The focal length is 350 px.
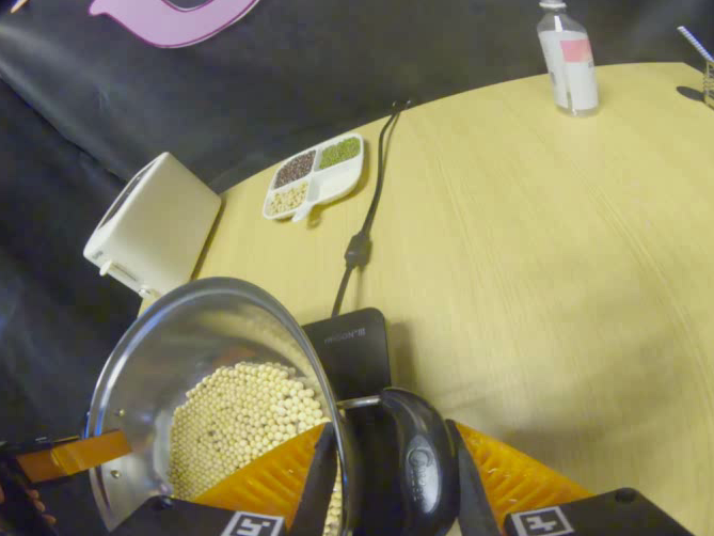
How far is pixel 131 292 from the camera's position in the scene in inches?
23.53

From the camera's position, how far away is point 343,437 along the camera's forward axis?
12.7cm

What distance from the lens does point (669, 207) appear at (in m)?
0.22

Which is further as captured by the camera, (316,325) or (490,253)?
(490,253)

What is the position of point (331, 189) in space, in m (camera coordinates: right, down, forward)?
(-0.035, -0.118, 0.447)

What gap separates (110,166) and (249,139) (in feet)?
1.09

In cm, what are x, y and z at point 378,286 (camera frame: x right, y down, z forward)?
(2.1, 2.0, 33.3)

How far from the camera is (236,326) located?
0.833 feet

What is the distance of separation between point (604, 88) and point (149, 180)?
0.71 meters

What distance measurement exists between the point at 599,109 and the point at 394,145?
30.7 cm

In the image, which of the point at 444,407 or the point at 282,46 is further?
the point at 282,46

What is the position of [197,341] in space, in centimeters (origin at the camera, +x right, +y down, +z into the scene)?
(-13.8, 6.9, 26.8)

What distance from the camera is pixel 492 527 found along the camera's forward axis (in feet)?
0.20

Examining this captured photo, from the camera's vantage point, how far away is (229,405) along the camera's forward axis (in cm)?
24.7

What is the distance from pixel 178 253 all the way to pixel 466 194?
0.41m

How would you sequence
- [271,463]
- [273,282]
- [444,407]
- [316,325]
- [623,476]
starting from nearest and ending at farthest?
1. [271,463]
2. [623,476]
3. [444,407]
4. [316,325]
5. [273,282]

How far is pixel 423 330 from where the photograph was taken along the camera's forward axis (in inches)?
11.12

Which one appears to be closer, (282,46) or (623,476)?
(623,476)

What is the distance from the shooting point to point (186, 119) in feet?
1.76

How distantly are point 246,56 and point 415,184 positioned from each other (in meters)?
0.38

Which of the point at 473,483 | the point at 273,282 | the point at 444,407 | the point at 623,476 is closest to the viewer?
the point at 473,483

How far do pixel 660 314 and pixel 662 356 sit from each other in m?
0.04

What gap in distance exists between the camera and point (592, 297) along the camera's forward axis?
225 millimetres
